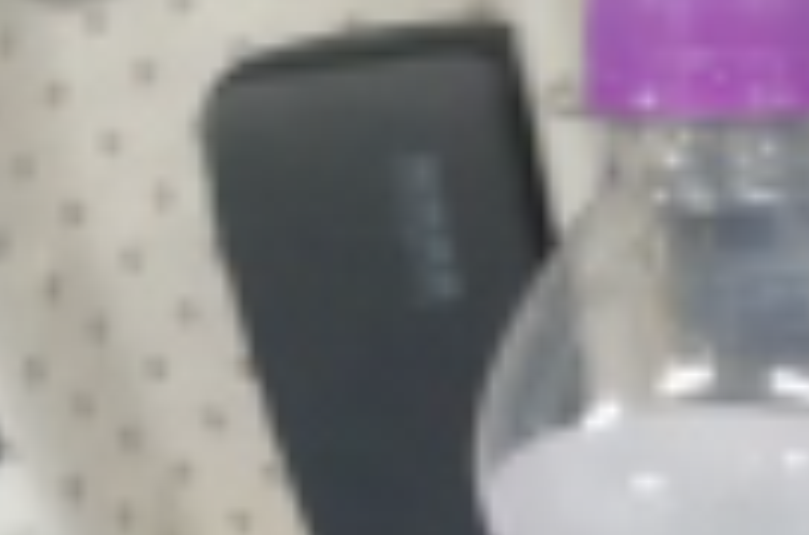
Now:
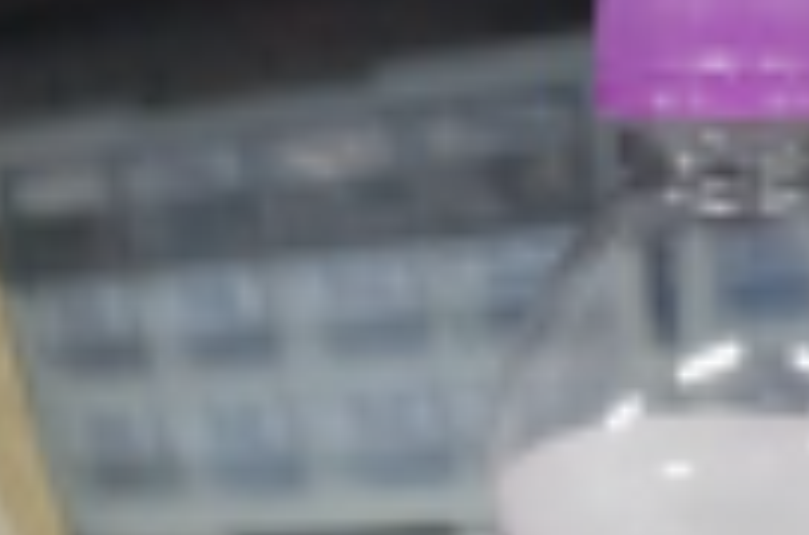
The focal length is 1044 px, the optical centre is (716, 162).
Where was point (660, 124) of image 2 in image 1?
moved
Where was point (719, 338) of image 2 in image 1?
moved
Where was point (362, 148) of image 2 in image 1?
out of view
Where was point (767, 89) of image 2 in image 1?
moved
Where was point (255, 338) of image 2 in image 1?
out of view
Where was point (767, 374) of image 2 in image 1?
moved
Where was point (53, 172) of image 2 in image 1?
out of view
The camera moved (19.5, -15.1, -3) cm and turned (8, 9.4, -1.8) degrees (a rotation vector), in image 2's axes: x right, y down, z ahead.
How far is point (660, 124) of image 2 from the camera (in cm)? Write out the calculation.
In image 1: it moved, so can't triangulate
Depth by eye ≈ 10.5 cm
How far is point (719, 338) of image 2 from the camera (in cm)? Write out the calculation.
In image 1: it moved, so can't triangulate
Depth by eye ≈ 10.0 cm
